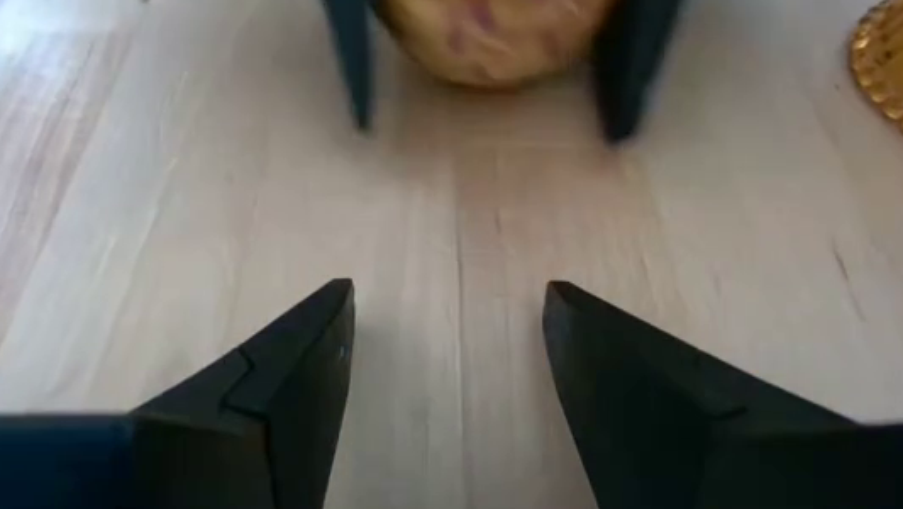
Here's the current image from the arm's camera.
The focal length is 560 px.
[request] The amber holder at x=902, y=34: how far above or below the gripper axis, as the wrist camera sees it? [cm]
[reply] 4.9 cm up
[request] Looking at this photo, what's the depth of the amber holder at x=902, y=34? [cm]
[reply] 14.1 cm
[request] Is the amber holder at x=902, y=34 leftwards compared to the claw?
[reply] no
